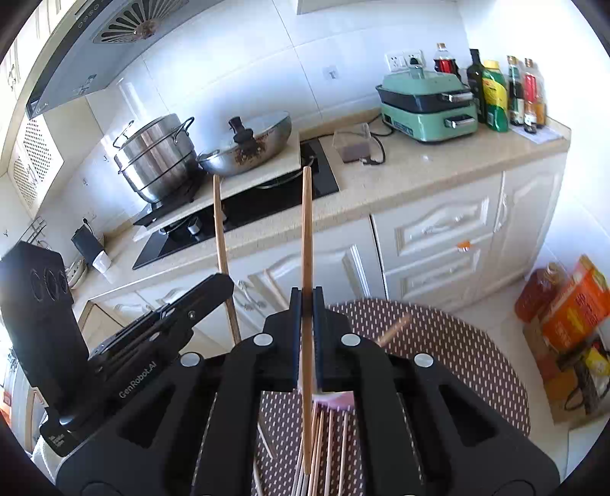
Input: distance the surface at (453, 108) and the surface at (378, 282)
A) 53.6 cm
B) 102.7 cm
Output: A
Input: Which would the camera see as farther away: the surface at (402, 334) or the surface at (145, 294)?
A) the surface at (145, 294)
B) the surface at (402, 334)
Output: A
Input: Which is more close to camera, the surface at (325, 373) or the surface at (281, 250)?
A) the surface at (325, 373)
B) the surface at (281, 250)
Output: A
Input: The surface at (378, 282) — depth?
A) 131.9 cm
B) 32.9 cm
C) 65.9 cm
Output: C
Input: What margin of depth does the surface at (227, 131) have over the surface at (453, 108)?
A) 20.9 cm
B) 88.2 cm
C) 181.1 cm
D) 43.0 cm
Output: D
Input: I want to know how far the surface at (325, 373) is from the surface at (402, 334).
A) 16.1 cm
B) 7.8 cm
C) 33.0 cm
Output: C
